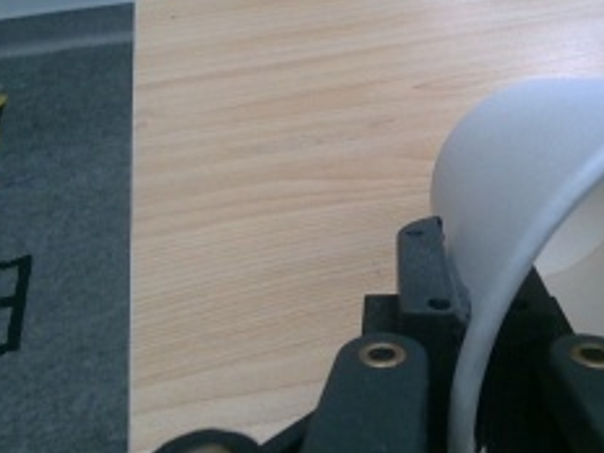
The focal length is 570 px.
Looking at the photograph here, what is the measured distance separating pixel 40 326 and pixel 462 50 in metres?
1.022

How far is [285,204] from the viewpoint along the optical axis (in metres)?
0.282

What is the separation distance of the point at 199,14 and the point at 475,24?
0.189m

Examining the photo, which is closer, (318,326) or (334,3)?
(318,326)

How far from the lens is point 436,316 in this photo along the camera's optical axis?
0.078 meters

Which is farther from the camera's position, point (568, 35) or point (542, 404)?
point (568, 35)

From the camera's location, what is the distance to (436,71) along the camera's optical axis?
0.338 metres

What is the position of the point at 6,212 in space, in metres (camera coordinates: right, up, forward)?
(-0.629, 0.030, 1.338)

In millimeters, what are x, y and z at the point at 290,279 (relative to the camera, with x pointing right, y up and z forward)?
(-4, -23, 252)

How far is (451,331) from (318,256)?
0.594ft

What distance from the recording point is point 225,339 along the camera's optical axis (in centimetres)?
23.7

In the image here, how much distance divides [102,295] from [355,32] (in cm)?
92.4

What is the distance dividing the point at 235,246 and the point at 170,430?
0.086 metres

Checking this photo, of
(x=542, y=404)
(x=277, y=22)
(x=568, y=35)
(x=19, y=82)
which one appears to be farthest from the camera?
(x=19, y=82)

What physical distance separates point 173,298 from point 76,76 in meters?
1.526

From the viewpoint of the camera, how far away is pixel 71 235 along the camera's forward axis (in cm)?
126.9

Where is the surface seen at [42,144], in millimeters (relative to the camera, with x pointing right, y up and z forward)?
(-607, 195, 1464)

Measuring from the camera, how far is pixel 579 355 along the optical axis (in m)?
0.068

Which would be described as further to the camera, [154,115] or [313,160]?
[154,115]

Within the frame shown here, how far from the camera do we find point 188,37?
38.8 cm

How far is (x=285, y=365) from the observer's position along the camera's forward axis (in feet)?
0.742

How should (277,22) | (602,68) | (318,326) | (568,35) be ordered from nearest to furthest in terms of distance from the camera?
1. (318,326)
2. (602,68)
3. (568,35)
4. (277,22)

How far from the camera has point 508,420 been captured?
77mm
